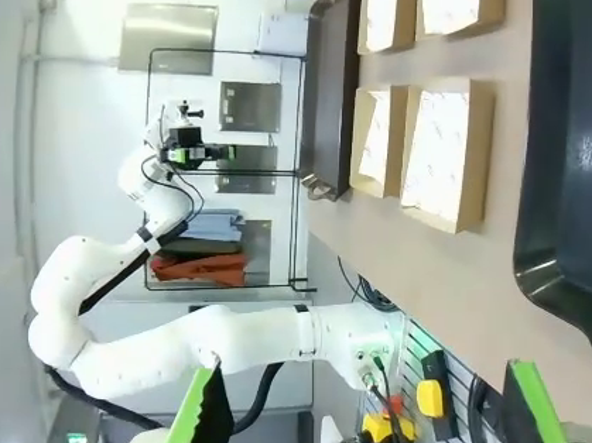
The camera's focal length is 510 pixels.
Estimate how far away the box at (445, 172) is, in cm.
50.0
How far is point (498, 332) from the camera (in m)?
0.44
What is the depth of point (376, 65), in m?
0.72
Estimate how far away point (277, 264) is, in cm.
429.2
